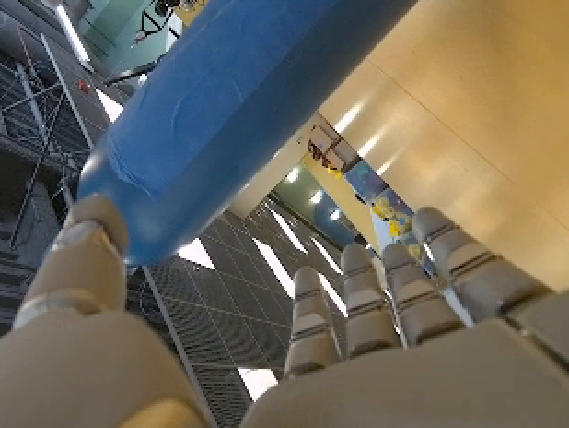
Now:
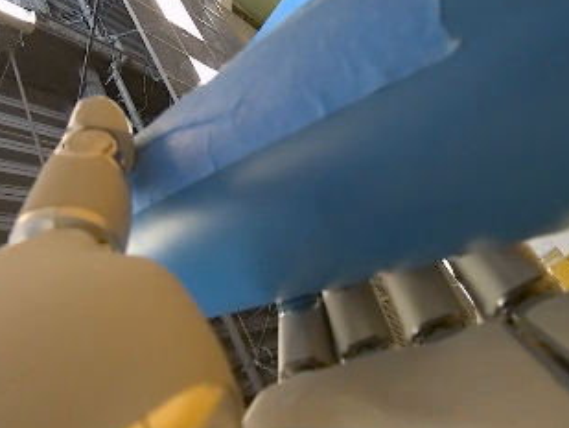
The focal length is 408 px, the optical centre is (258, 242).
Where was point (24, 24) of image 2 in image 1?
out of view
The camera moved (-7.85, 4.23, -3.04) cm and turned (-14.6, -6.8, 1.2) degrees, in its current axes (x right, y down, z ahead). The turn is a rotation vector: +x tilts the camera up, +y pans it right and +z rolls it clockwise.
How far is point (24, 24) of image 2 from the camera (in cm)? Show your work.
Match in image 1: out of view, so can't triangulate
Depth ≈ 290.3 cm
